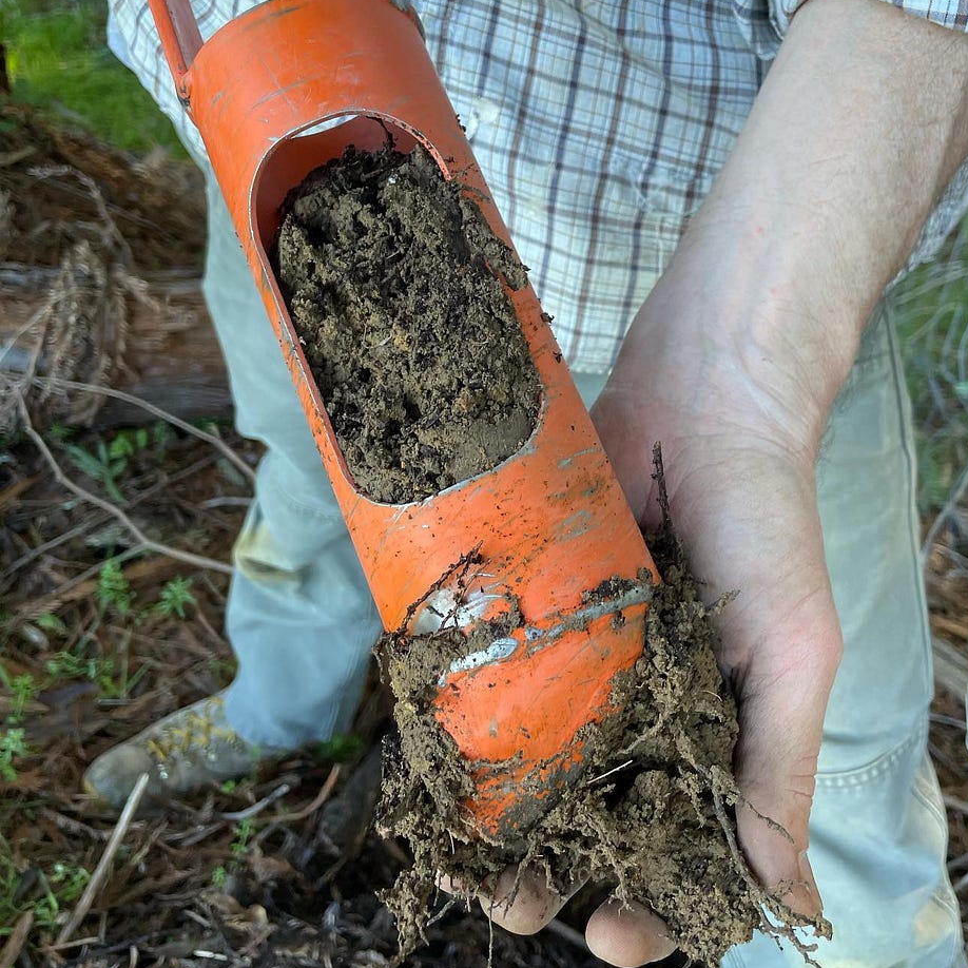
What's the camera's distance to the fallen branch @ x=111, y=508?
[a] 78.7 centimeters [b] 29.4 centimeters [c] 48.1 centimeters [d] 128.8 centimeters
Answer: d
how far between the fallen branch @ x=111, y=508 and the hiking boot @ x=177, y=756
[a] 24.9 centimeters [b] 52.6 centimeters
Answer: a
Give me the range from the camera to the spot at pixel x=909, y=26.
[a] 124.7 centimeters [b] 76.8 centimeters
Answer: b
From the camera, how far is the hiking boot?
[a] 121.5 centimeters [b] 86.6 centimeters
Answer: a
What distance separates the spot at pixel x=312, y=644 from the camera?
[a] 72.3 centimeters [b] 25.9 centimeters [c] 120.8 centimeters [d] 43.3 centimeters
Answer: c
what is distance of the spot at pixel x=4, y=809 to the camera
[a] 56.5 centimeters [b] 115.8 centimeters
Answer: b
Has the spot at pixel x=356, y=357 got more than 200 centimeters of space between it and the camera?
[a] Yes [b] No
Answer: b
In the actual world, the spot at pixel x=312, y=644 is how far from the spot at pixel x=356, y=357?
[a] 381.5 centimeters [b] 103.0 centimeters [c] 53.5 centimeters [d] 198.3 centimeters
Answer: c
